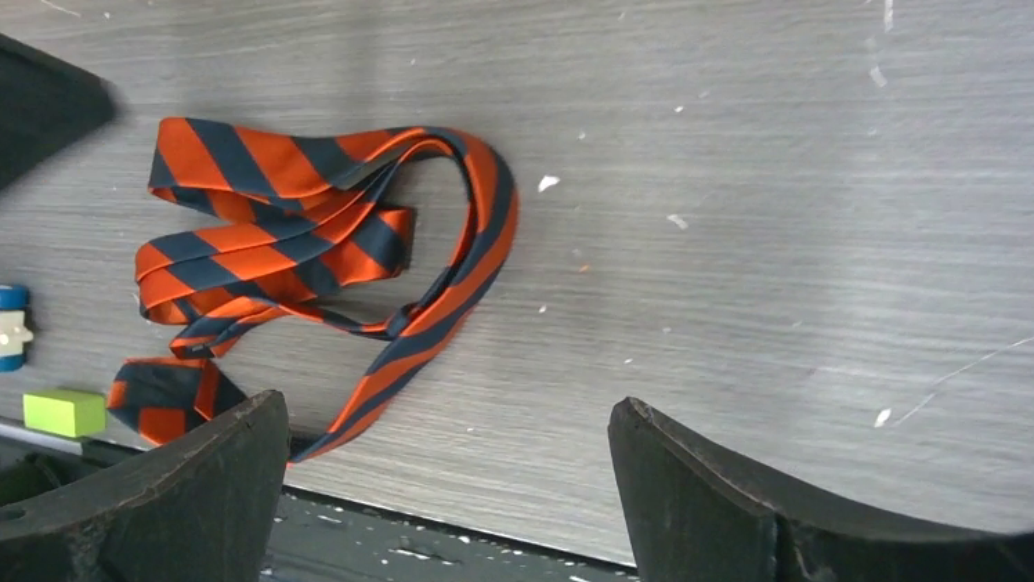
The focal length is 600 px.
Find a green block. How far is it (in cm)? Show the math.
Pixel: (62, 411)
Opposite edges: (64, 390), (64, 434)
Span in the image = 434 − 390 = 44 px
Real span ≈ 3.1 cm
Distance = focal length × real span ÷ span in the image = 600 × 3.1 ÷ 44 = 42.3 cm
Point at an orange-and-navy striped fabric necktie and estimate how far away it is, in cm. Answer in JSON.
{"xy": [314, 238], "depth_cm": 31.8}
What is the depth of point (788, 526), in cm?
7.1
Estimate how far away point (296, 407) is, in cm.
36.7
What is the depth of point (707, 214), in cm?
27.4
